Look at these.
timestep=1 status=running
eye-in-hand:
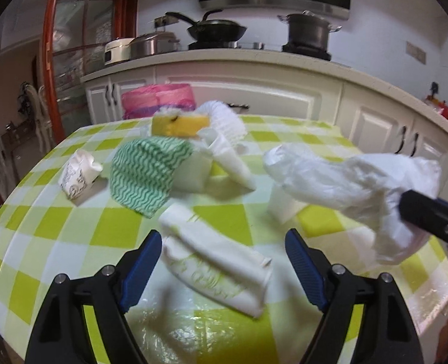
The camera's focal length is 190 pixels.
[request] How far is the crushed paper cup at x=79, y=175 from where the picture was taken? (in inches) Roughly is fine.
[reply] 7 inches
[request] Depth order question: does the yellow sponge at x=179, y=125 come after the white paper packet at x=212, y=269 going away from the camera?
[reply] yes
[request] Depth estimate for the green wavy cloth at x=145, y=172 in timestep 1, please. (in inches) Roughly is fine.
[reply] 8 inches
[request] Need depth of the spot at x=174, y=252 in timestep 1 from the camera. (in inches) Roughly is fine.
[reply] 5 inches
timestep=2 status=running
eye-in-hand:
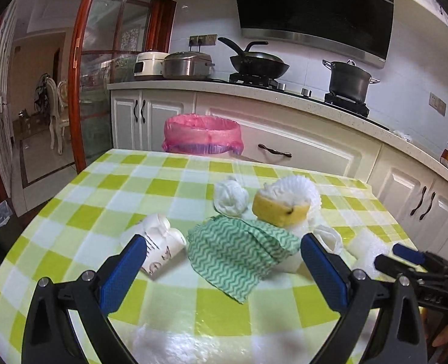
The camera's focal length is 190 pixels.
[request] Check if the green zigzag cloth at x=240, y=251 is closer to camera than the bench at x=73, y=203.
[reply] yes
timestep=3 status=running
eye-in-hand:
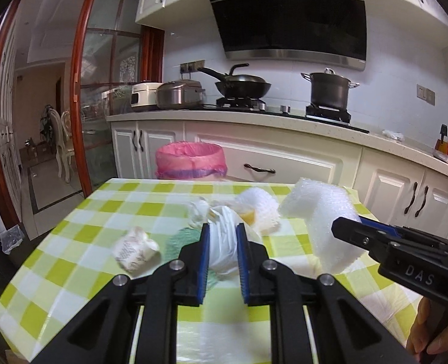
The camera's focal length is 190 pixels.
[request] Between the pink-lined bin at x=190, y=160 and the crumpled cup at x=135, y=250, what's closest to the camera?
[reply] the crumpled cup
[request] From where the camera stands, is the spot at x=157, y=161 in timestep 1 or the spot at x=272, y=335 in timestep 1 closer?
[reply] the spot at x=272, y=335 in timestep 1
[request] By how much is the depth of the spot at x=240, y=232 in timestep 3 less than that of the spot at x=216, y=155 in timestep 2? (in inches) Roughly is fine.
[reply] 16 inches
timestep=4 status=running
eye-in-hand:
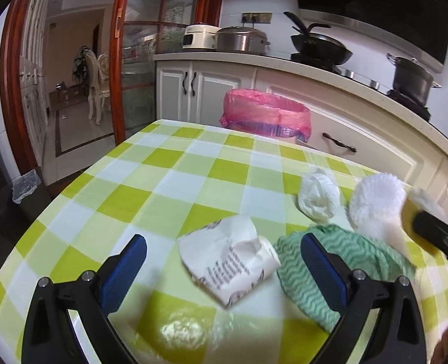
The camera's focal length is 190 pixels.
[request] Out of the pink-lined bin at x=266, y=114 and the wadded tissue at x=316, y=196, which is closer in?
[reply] the wadded tissue
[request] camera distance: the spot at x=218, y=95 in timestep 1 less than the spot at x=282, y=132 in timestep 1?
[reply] no
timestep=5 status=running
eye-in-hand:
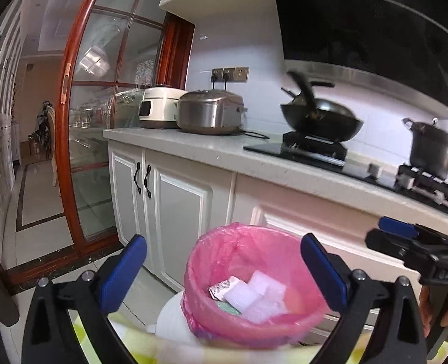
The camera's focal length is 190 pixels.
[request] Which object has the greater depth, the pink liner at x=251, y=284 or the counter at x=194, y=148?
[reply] the counter
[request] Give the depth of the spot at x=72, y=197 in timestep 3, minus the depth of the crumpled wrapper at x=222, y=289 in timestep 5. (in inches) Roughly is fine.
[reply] 49 inches
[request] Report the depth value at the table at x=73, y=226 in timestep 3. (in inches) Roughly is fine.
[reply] 12 inches
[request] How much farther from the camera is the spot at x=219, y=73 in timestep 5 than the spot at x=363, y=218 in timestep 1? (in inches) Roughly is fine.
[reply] 36 inches
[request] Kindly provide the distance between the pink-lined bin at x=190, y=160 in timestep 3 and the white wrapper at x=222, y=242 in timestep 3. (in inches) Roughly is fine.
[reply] 18 inches
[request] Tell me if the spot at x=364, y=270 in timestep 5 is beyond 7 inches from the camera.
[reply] yes
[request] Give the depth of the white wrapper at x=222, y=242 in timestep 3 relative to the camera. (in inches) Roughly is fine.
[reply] 5 inches
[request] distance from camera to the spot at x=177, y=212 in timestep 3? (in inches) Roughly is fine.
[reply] 16 inches
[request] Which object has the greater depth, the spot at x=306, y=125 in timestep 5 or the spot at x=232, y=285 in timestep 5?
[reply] the spot at x=306, y=125 in timestep 5
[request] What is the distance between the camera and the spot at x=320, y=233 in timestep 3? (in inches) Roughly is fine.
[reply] 7 inches
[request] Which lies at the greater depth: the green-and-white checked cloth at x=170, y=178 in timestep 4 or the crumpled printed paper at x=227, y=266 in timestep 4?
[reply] the green-and-white checked cloth
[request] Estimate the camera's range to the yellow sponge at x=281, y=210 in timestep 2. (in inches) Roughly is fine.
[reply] 8 inches
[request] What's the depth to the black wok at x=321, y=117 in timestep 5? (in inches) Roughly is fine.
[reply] 18 inches
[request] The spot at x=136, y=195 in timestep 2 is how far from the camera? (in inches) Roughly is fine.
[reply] 12 inches
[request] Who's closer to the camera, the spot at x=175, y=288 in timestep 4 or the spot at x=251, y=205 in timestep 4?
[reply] the spot at x=175, y=288 in timestep 4
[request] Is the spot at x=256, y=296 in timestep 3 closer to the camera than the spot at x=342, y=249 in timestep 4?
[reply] yes
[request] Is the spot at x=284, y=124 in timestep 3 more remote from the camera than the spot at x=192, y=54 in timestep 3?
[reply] no
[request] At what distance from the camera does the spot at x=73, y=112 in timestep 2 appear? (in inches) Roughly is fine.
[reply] 36 inches
